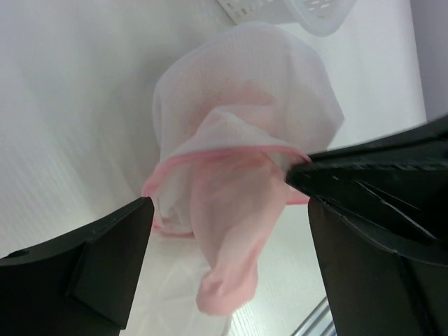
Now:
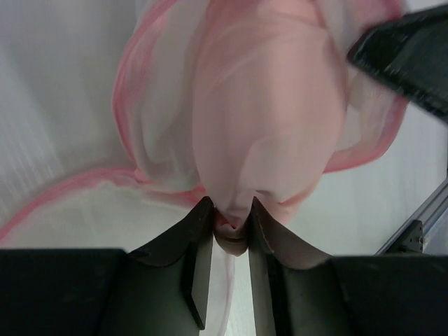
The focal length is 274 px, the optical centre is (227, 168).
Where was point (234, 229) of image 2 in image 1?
moved
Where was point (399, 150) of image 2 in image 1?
hidden
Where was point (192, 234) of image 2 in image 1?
on the gripper
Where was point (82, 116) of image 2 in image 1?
[117, 186]
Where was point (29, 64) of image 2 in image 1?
[84, 162]
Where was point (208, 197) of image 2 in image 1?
on the gripper
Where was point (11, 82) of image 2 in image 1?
[76, 175]
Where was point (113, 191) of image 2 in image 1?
hidden
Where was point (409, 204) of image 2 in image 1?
hidden
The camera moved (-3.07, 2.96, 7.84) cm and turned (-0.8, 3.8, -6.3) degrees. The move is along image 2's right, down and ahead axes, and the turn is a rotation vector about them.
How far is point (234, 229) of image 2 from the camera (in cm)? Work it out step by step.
Same point in image 1: it moved, so can't triangulate
Depth ≈ 13.1 cm
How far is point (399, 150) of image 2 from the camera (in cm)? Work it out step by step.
Same point in image 1: hidden, so can't triangulate
Depth ≈ 41.2 cm
